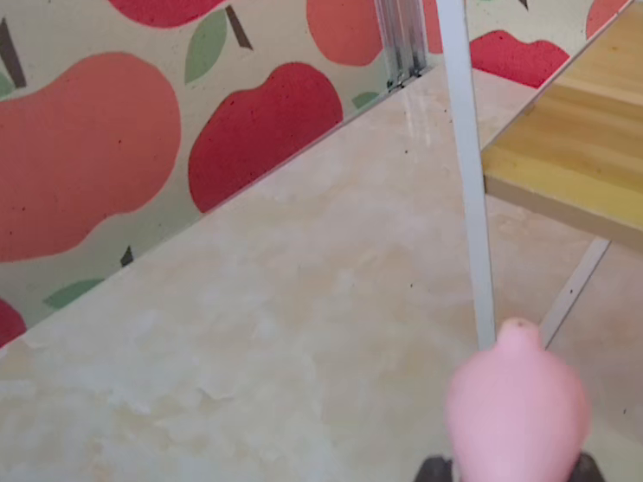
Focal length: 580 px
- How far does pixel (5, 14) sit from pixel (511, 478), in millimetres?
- 489 mm
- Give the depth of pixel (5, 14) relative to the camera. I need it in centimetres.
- 47.0 cm
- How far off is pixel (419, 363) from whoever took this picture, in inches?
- 15.0 in
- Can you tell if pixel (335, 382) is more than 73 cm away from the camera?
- Nope
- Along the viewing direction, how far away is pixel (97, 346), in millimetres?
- 473 mm
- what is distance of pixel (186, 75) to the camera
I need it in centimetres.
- 56.5 cm
